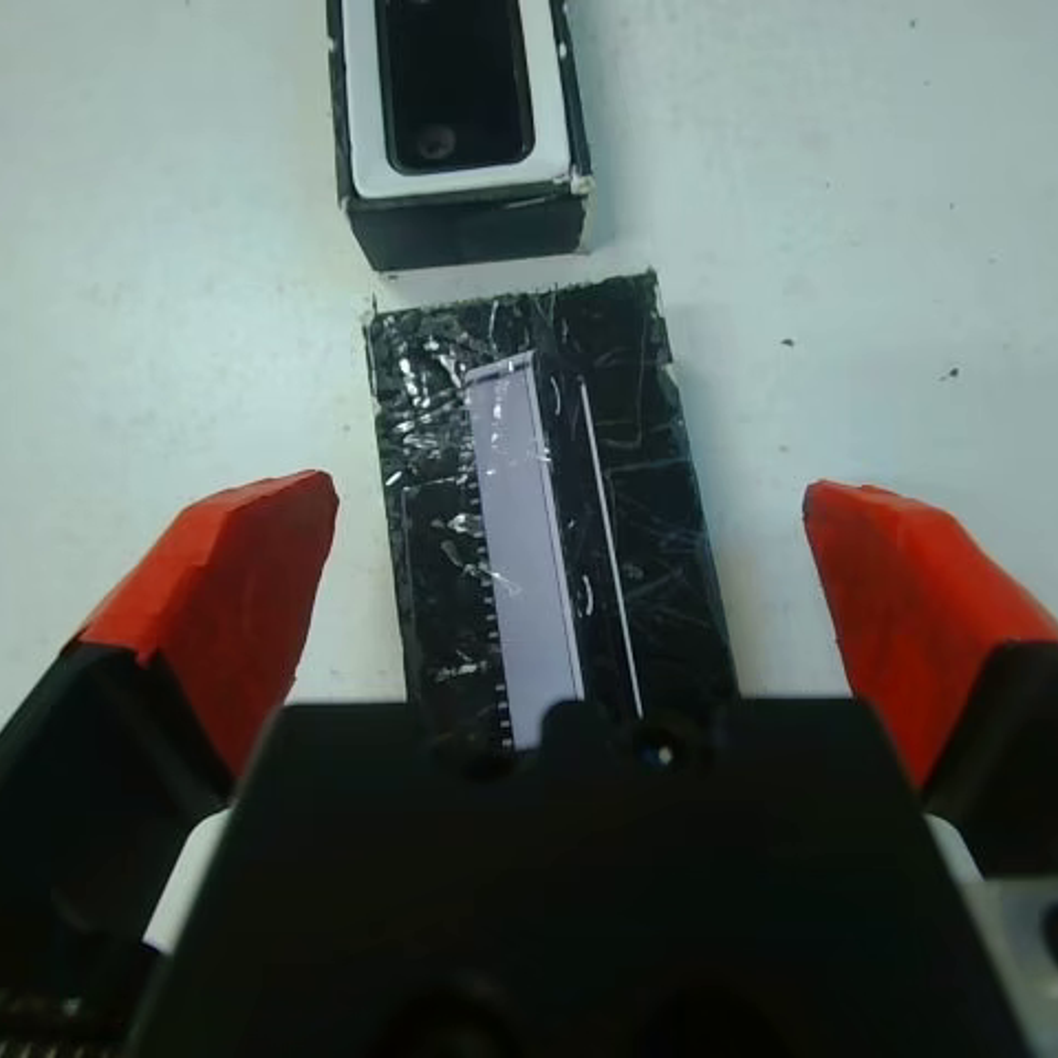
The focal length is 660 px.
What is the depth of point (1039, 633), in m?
0.07
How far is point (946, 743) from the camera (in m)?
0.08
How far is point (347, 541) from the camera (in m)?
0.14
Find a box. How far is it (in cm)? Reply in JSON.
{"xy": [461, 190], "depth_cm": 12.9}
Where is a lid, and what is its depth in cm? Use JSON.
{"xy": [552, 510], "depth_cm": 11.7}
